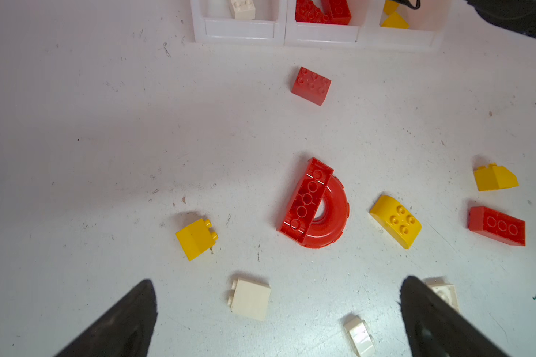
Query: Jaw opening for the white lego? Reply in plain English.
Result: A gripper closing on the white lego needs an opening of about 44 mm.
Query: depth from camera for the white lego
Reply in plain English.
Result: Seen from the camera, the white lego lies at a depth of 267 mm.
